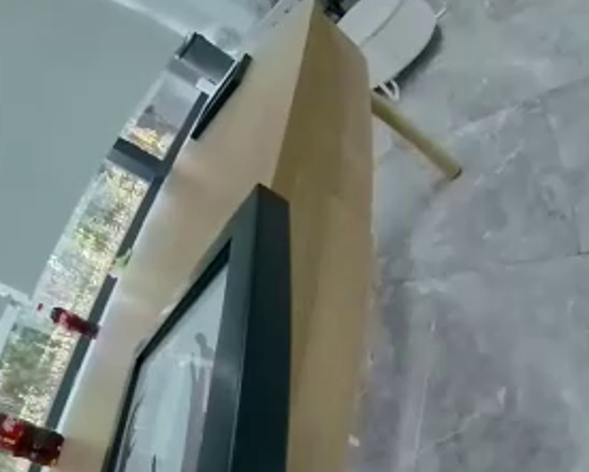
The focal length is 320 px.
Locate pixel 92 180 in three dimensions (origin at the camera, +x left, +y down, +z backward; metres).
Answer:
(0.845, -0.296, -1.278)

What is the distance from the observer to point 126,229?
141.3 cm

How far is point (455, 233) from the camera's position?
2.270ft

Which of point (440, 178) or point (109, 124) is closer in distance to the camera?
point (440, 178)

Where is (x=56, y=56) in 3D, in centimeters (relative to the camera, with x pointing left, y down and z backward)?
(107.1, -100.5, -135.7)

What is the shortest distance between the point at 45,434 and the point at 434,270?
75.8cm

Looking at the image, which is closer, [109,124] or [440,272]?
[440,272]

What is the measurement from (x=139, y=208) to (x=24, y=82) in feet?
2.755

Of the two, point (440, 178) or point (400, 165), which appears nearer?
point (440, 178)

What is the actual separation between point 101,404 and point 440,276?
2.062 ft

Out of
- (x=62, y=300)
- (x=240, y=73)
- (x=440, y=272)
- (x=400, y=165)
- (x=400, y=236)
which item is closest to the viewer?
(x=240, y=73)

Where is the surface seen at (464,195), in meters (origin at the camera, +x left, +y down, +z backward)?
(-0.363, -0.099, -0.735)

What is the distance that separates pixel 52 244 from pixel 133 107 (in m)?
0.828

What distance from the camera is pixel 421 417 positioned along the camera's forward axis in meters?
0.483

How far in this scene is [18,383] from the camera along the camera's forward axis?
0.882 meters

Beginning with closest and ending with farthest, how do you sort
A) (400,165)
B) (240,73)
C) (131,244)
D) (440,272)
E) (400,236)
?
(240,73) → (440,272) → (400,236) → (400,165) → (131,244)

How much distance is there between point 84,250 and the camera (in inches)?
50.43

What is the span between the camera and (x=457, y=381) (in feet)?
1.612

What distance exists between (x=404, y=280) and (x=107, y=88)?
63.02 inches

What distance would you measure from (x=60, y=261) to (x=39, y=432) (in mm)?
1096

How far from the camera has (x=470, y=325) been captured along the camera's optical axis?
0.545 metres

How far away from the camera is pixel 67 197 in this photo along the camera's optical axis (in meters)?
1.169

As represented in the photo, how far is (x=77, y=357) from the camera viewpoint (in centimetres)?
105.9
